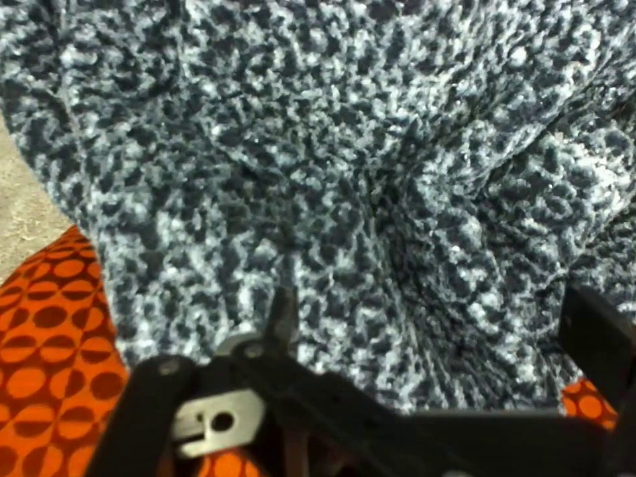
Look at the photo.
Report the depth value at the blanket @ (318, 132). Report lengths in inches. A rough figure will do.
About 10 in

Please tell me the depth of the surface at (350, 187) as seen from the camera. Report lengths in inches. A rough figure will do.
About 8 in

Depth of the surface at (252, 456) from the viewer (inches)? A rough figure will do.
About 4 in

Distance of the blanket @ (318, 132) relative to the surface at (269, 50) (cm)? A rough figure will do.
About 5 cm

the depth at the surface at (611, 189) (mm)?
About 242 mm

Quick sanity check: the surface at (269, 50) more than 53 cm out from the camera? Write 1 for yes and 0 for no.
0

